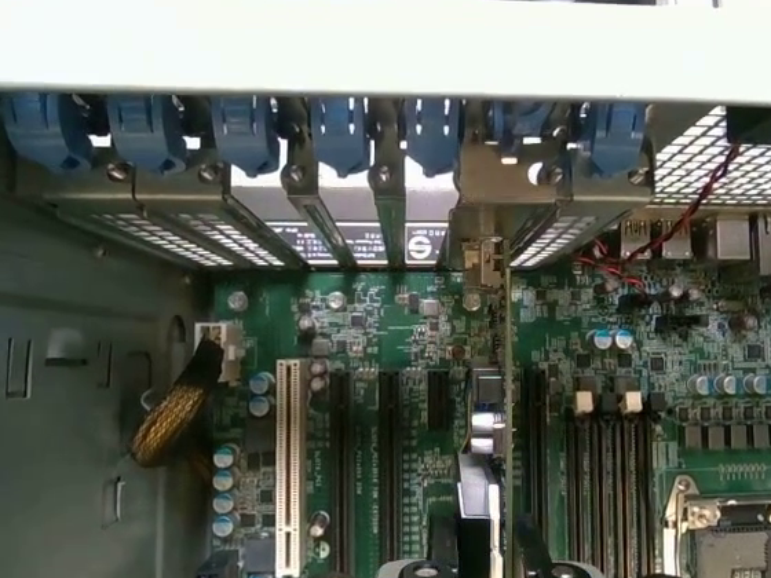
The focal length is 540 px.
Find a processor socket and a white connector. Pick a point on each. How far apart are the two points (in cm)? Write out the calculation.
Processor socket: pixel (744, 549), depth ≈ 23.6 cm
White connector: pixel (291, 446), depth ≈ 21.9 cm
Offset in the image plane ≈ 20.0 cm
Depth offset = 23.6 − 21.9 = 1.7 cm
Distance = √(offset in the image plane² + depth offset²) = √(20.0² + 1.7²) = 20.1 cm
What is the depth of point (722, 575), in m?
0.235
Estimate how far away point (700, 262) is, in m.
0.231
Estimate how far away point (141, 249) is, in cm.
17.6
